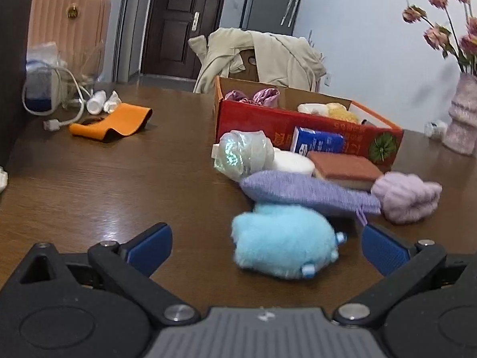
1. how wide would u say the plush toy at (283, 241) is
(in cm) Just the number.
8.6
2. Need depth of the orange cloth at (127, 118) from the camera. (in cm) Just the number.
43.5
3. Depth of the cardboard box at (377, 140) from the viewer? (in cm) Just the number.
49.2
